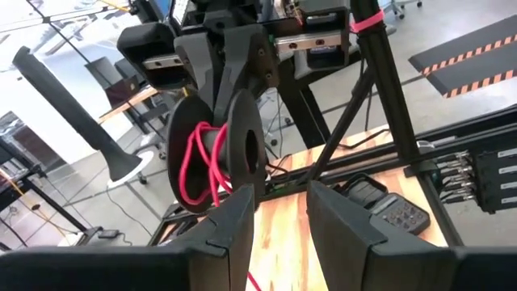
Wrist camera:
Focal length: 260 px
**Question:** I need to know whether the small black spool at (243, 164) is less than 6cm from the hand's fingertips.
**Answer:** Yep

